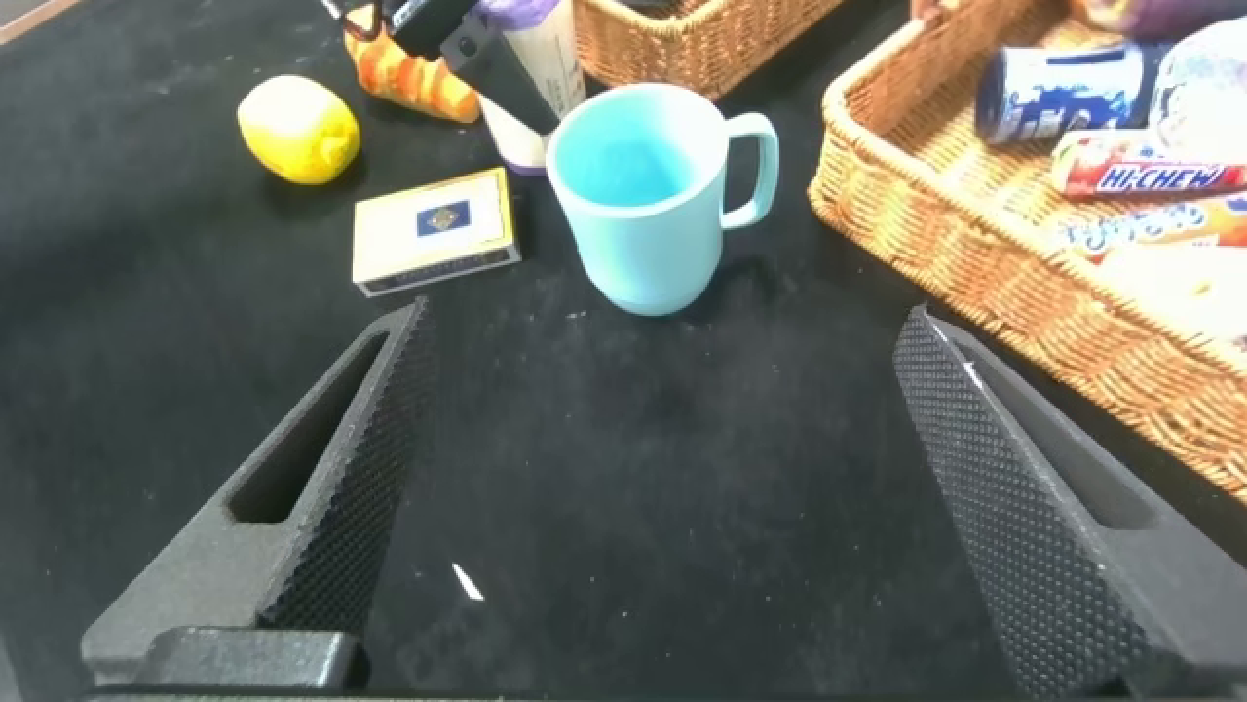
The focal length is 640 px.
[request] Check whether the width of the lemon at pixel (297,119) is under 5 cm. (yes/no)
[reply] No.
